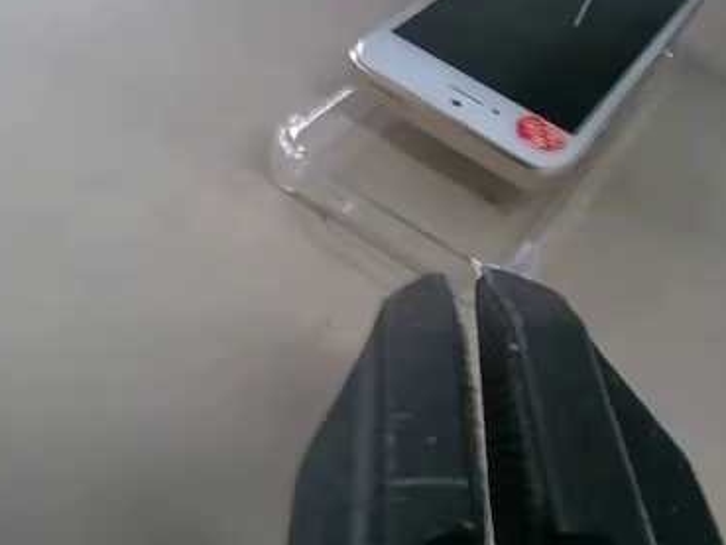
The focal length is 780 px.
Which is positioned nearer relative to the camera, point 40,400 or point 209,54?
point 40,400

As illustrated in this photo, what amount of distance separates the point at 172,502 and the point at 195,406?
16mm

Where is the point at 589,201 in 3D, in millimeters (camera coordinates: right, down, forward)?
(48, -15, 162)

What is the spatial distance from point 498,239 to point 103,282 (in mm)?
72

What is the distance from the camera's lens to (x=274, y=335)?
120 mm

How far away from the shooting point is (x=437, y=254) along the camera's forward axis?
142mm

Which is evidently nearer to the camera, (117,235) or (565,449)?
(565,449)

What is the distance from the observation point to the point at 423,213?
5.78 inches

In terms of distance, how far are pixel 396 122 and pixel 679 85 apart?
0.091m

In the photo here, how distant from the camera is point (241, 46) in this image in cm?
16.2

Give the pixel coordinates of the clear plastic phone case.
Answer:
(353, 174)

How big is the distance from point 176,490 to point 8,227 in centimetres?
5.3

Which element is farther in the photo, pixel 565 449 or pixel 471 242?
pixel 471 242

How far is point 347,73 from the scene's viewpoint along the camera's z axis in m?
0.166

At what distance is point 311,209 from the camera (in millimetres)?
139

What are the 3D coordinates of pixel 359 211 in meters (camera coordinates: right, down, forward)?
(-0.001, -0.011, 0.142)

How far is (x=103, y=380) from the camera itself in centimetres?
10.7

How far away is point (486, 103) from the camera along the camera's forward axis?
163 millimetres
